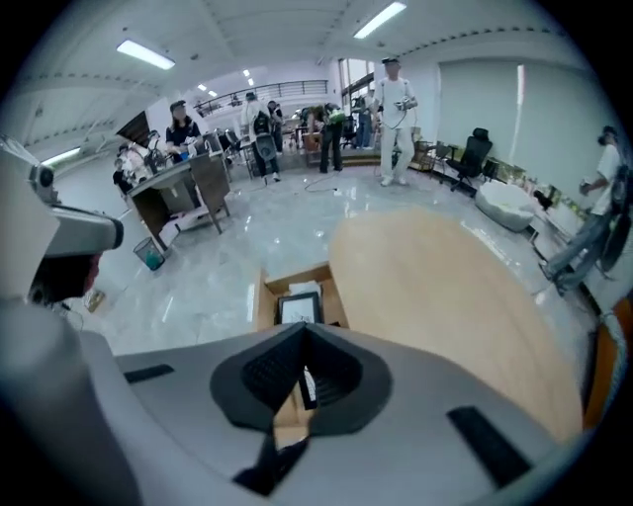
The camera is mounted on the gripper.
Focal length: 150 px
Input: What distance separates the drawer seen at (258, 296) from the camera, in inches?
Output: 13.5 in
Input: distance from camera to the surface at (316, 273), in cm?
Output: 38.1 cm
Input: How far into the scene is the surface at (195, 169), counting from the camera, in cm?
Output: 96.4 cm
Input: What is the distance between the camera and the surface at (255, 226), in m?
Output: 1.396 m
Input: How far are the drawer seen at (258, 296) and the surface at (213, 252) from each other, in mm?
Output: 1106 mm
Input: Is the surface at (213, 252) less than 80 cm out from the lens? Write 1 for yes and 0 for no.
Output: 0
